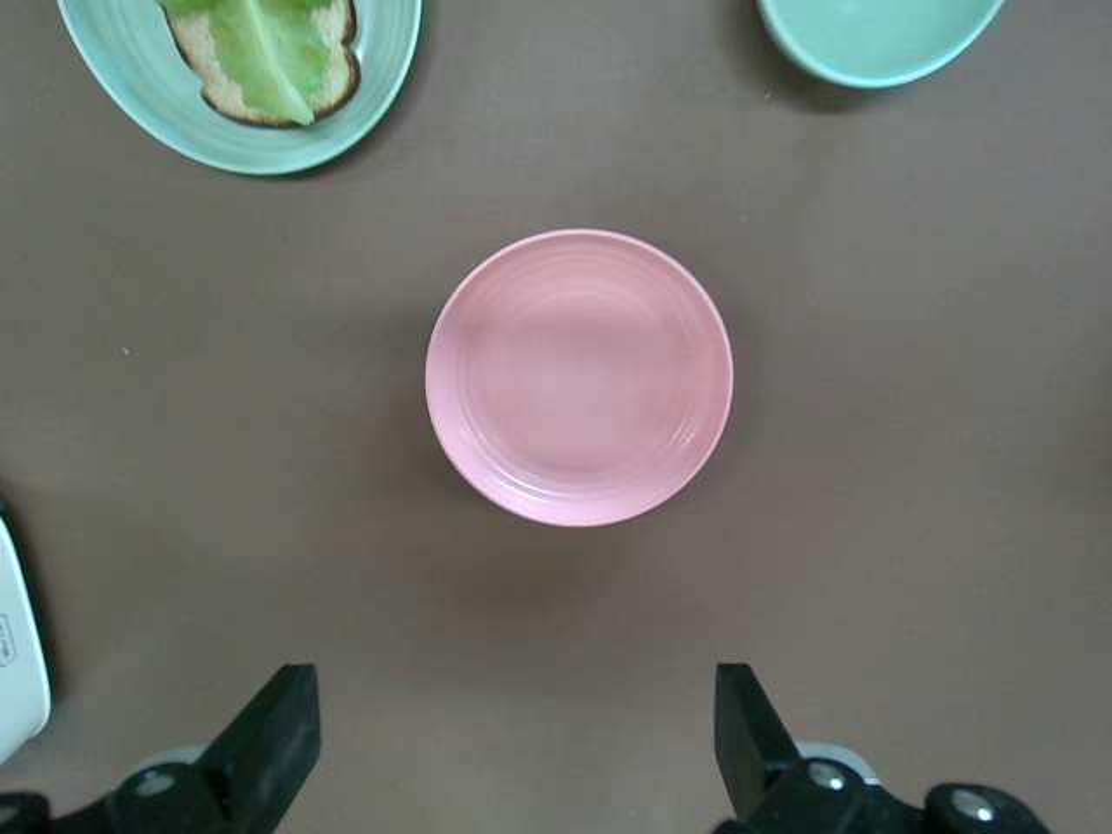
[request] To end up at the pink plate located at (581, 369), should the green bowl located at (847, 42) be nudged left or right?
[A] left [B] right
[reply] A
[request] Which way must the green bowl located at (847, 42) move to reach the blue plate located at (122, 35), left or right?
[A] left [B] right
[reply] A
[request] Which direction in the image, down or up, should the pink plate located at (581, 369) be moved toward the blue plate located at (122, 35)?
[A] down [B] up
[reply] B
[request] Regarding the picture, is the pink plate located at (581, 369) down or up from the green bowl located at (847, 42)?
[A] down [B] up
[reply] A
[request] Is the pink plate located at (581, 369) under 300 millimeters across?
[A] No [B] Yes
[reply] B
